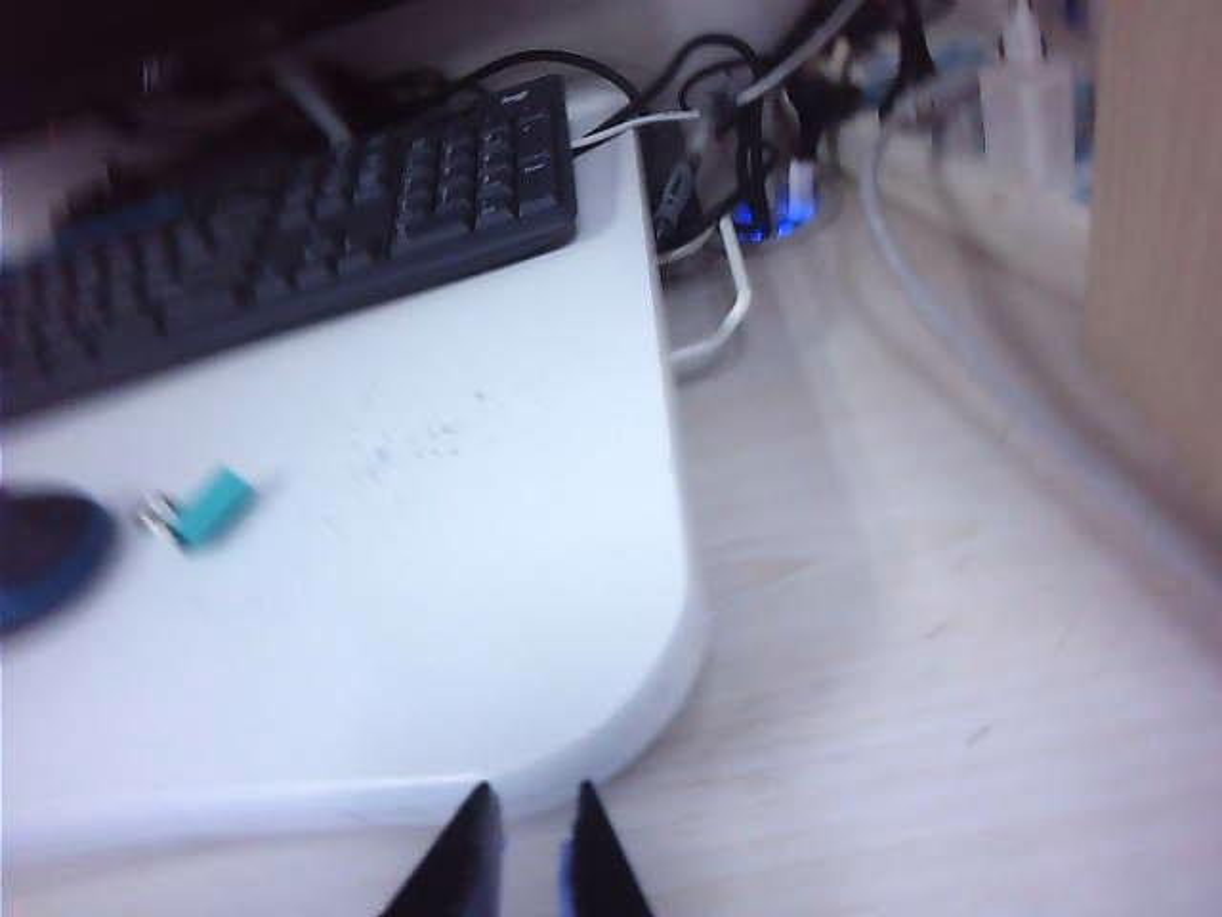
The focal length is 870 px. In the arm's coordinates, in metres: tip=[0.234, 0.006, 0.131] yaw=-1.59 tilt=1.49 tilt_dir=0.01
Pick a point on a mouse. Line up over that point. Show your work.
Mouse: pixel (58, 533)
Spot straight below the gripper: below the image
Error right in the image: about -0.194 m
Error up in the image: about 0.148 m
Image right, in the arm's axes = (cos(yaw), sin(yaw)) = (cos(-1.59), sin(-1.59)) = (-0.019, -1.000)
Image up, in the arm's axes = (-sin(yaw), cos(yaw)) = (1.000, -0.019)
Move = error right * image right + error up * image up = -0.194 * (-0.019, -1.000) + 0.148 * (1.000, -0.019) = (0.152, 0.191) m
New position = tip + move = (0.234, 0.006) + (0.152, 0.191) = (0.386, 0.197) m
Length of the move = sqrt(0.152^2 + 0.191^2) = 0.244 m
Lined up to begin with (within 0.02 m)? 0.244 >= 0.02, so no
